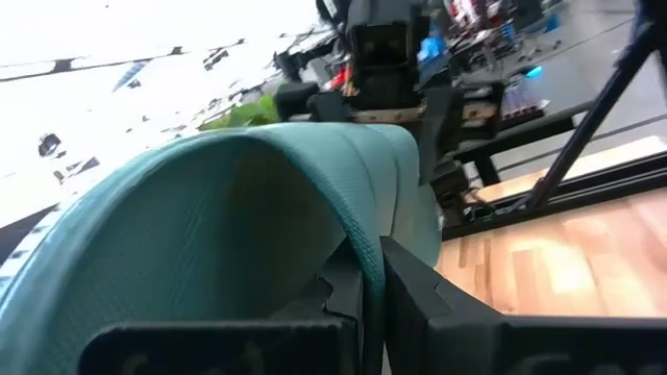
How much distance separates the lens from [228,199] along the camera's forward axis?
0.123 metres

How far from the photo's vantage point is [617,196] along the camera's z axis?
0.532 meters

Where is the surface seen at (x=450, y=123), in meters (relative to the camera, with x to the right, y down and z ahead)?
(0.087, -0.051, 0.256)

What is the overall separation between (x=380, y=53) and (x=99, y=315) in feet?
0.825

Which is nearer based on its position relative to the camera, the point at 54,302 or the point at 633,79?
the point at 54,302

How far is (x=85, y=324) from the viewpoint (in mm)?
83

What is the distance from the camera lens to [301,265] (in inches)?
5.58

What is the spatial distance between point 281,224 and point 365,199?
0.052 metres

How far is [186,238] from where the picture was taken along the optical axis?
0.112 meters

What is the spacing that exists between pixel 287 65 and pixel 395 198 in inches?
41.71

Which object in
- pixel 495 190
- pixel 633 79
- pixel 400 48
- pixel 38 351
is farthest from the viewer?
pixel 495 190

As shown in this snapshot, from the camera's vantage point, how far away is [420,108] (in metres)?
0.275

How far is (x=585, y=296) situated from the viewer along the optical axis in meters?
0.410

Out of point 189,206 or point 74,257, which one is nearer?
point 74,257

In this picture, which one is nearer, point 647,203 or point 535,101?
point 647,203

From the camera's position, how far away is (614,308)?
0.378 m

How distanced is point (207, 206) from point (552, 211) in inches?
24.44

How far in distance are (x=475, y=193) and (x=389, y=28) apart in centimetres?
56.3

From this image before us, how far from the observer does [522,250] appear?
53.9cm

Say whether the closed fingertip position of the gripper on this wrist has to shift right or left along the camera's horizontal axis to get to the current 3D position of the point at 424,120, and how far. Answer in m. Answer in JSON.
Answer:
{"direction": "right", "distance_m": 0.052}

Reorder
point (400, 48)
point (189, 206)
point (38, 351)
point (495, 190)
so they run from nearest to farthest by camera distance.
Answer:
point (38, 351), point (189, 206), point (400, 48), point (495, 190)

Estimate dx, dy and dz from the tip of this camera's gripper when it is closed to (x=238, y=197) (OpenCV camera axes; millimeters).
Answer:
(-47, -17, 16)

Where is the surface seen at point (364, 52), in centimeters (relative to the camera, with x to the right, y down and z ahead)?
(2.2, -11.1, 27.0)

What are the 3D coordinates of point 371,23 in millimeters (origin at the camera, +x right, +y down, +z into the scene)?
(26, -125, 250)

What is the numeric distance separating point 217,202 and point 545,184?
59.2cm

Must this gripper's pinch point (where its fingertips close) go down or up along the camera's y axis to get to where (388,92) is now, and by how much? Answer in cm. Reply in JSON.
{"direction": "up", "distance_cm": 10.0}

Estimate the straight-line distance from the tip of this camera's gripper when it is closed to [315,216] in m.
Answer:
0.035
